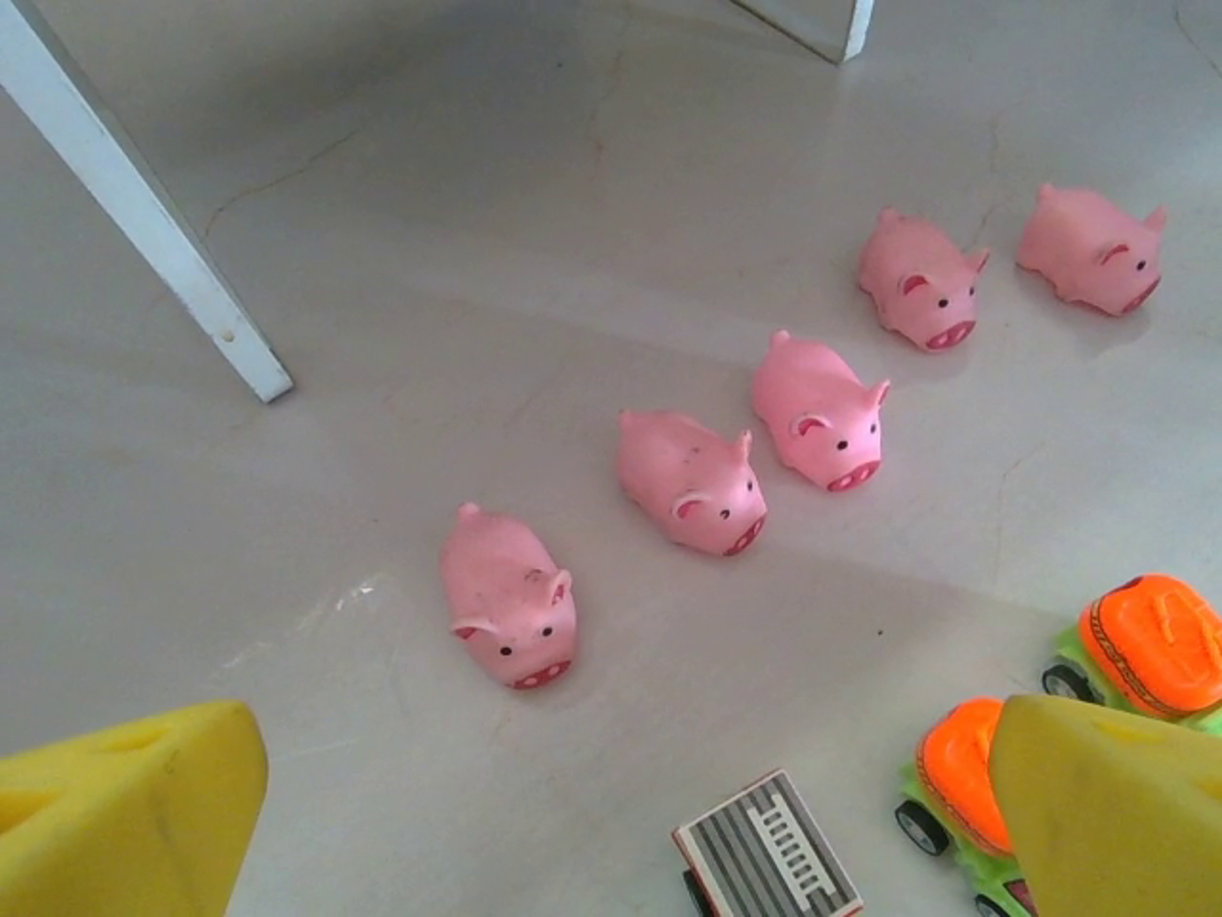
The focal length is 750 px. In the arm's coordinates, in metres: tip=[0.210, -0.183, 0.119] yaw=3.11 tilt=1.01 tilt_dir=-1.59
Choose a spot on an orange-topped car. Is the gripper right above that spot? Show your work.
Orange-topped car: at (1142, 648)
Going straight down, the gripper lands at: (636, 831)
Offset right in the image: about 0.115 m
Offset up in the image: about 0.032 m
Image right, in the arm's axes = (cos(yaw), sin(yaw)) = (cos(3.11), sin(3.11)) = (-1.000, 0.032)
Image up, in the arm's axes = (-sin(yaw), cos(yaw)) = (-0.032, -1.000)
Move = offset right * image right + offset up * image up = 0.115 * (-1.000, 0.032) + 0.032 * (-0.032, -1.000) = (-0.116, -0.028) m
Goal = tip + move = (0.210, -0.183) + (-0.116, -0.028) = (0.094, -0.211) m
Length of the move = sqrt((-0.116)^2 + (-0.028)^2) = 0.119 m
Lined up (within 0.02 m)? 0.119 >= 0.02, so no
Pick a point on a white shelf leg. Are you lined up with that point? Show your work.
White shelf leg: at (44, 81)
Going straight down, the gripper lands at: (636, 831)
Offset right in the image: about -0.122 m
Offset up in the image: about 0.134 m
Image right, in the arm's axes = (cos(yaw), sin(yaw)) = (cos(3.11), sin(3.11)) = (-1.000, 0.032)
Image up, in the arm's axes = (-sin(yaw), cos(yaw)) = (-0.032, -1.000)
Move = offset right * image right + offset up * image up = -0.122 * (-1.000, 0.032) + 0.134 * (-0.032, -1.000) = (0.118, -0.138) m
Goal = tip + move = (0.210, -0.183) + (0.118, -0.138) = (0.328, -0.321) m
Length of the move = sqrt(0.118^2 + (-0.138)^2) = 0.182 m
Lined up (within 0.02 m)? 0.182 >= 0.02, so no
